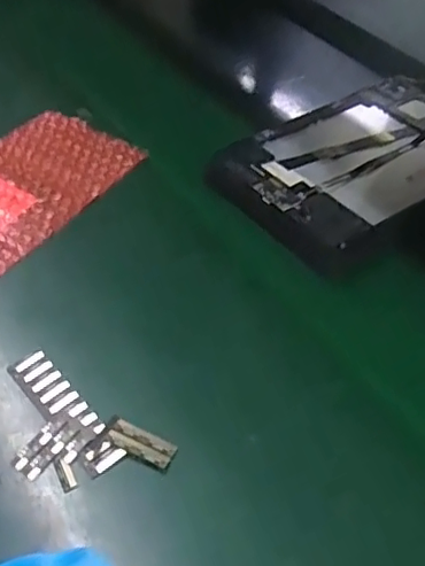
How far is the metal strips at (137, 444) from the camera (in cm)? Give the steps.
Endpoints: (107, 426), (173, 459)
Physical size ≈ 4.3 cm
Size in the image = sqrt((173 - 107)^2 + (459 - 426)^2) = 74 px
Focal length ≈ 650 px
Depth = focal length * physical size / size in the image = 650 * 4.3 / 74 = 37.8 cm
